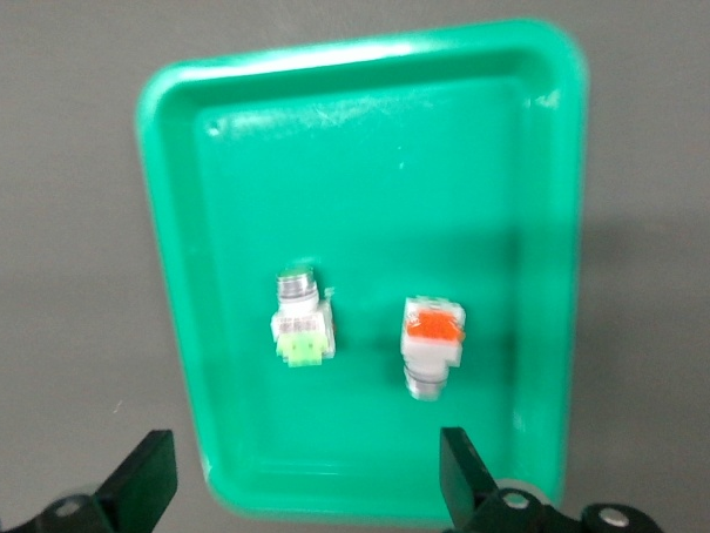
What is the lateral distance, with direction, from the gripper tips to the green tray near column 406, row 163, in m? right by 0.055
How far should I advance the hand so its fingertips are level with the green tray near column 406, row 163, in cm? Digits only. 14.3
